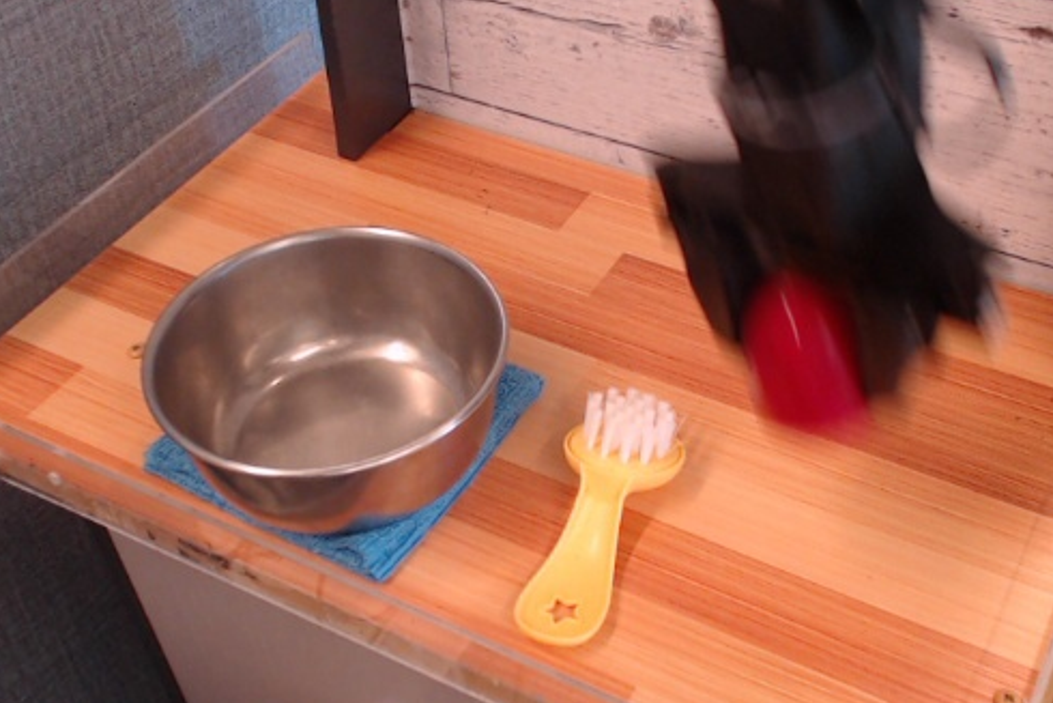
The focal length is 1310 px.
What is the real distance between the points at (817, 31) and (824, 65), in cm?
1.0
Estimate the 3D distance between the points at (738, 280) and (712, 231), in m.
0.021
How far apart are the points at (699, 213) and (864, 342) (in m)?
0.059
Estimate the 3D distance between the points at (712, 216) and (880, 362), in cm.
6.1
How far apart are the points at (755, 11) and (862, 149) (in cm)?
5.2
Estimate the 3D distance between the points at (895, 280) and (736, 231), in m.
0.050
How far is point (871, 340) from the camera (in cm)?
34.4
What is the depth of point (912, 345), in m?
0.338
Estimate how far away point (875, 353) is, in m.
0.348
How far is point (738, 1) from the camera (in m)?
0.284
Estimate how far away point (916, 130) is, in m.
0.344
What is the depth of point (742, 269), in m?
0.374
